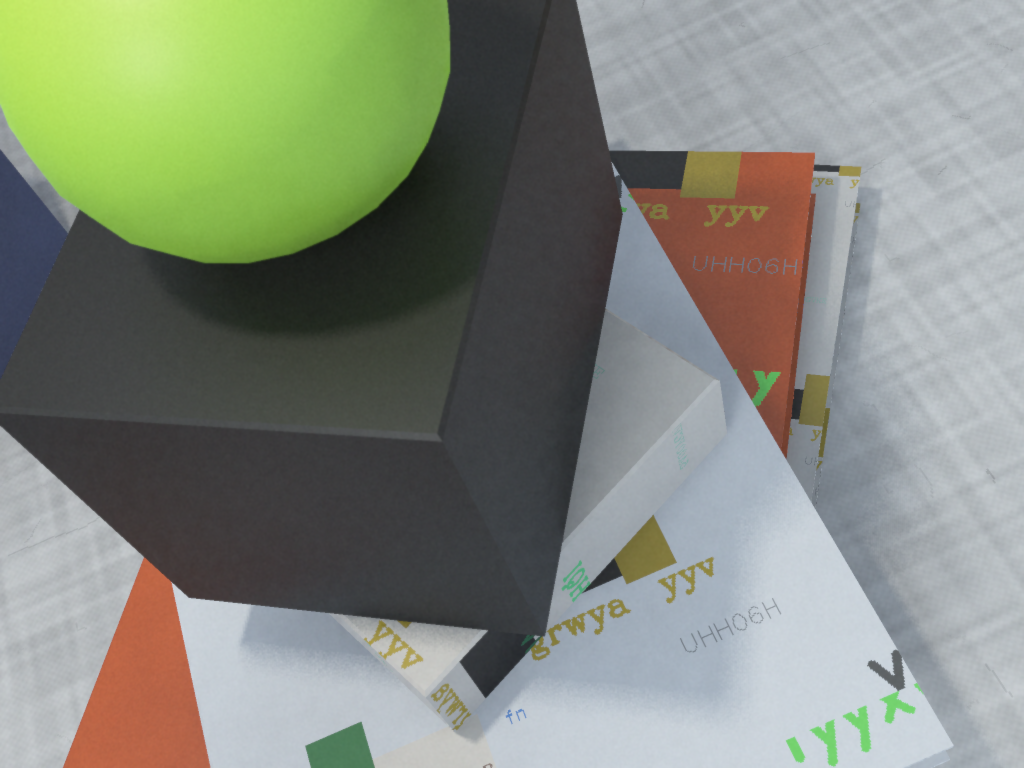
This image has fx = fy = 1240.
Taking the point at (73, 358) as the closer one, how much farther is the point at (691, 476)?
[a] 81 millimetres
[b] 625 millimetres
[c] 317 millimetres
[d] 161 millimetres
[a]

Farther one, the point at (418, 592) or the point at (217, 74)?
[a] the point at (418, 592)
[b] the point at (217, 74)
[a]

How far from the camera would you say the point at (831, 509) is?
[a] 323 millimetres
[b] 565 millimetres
[a]

